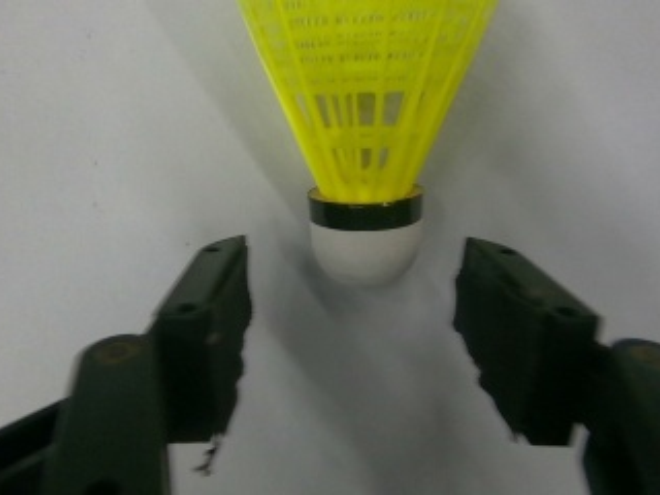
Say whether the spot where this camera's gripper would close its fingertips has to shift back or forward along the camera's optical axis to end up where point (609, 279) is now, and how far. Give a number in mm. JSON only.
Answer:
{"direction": "forward", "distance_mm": 19}

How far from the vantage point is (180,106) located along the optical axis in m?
0.117

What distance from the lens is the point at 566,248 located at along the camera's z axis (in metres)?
0.129

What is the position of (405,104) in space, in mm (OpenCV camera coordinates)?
(15, -28, 89)

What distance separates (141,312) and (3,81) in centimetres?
7.1

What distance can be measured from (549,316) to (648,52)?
0.336ft

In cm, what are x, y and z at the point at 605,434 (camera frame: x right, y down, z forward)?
(3.9, 2.6, 6.5)

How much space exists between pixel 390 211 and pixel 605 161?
0.242 feet

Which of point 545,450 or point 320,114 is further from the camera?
point 545,450

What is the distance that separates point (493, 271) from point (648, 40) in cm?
9.3

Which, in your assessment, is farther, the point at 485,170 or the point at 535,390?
the point at 485,170

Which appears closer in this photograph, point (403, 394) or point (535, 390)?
point (535, 390)

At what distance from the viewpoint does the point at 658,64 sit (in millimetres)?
128

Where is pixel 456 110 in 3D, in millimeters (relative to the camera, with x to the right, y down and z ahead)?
(34, -37, 124)

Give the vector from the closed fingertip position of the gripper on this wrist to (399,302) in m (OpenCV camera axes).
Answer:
(0.016, 0.009, 0.014)

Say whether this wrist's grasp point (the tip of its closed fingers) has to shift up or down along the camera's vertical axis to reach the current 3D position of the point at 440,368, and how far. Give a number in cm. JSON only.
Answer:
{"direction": "down", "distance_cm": 2.8}

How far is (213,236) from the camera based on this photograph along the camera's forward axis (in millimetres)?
120

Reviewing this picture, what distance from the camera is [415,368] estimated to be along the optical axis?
12.9 centimetres

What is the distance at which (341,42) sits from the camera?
0.084 meters

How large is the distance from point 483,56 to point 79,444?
0.413 feet

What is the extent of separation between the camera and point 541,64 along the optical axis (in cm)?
12.5

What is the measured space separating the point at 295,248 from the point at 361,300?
23mm

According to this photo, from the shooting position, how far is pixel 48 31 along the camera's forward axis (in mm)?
113

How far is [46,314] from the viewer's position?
11.8 cm

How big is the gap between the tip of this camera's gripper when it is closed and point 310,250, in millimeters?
15
